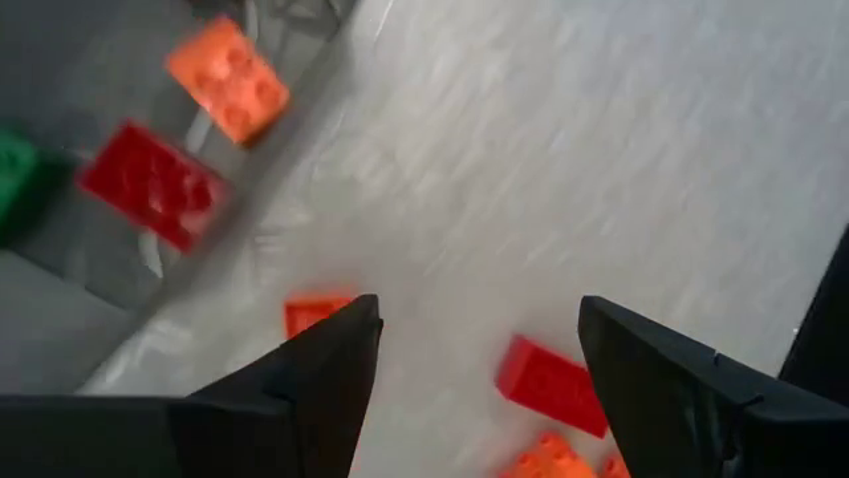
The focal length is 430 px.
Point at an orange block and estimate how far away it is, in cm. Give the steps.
Pixel: (216, 65)
Edges: (200, 105), (259, 56)
Apparent size = sqrt((259 - 200)**2 + (105 - 56)**2) = 77 px
Physical size ~ 3.1 cm
Distance = focal length * physical size / apparent size = 430 * 3.1 / 77 = 17.3 cm
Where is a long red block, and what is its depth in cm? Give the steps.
Pixel: (540, 380)
Edges: (545, 413), (571, 362)
Apparent size = sqrt((571 - 545)**2 + (413 - 362)**2) = 57 px
Physical size ~ 3.0 cm
Distance = focal length * physical size / apparent size = 430 * 3.0 / 57 = 22.6 cm
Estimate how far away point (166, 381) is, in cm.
21.1
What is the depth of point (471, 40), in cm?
22.5
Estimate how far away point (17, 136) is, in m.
0.185
